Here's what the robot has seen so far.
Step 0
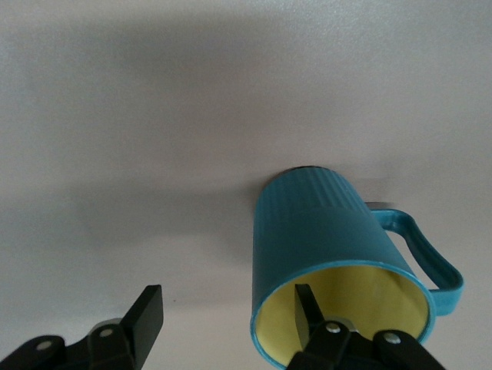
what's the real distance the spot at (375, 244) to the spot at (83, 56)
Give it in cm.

18.0

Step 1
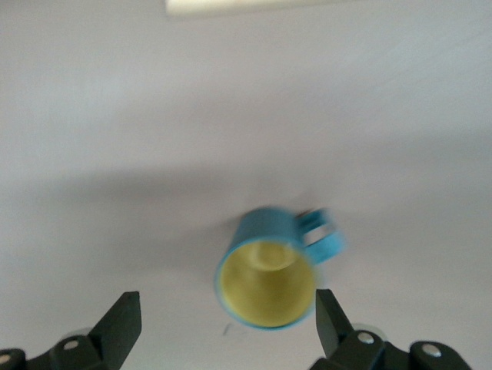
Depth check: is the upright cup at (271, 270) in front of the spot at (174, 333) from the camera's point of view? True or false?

true

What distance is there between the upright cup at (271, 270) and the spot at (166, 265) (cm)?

12.4

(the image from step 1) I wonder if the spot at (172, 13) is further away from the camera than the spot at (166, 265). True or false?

false

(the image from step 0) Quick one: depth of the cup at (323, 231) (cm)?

13.3

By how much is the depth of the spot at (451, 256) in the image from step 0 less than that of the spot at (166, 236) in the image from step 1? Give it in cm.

10.7

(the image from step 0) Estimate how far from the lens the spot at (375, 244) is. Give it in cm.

12.7

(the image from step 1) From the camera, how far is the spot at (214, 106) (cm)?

30.4

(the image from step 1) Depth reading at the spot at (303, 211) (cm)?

31.9

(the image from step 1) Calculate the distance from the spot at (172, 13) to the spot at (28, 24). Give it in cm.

15.5

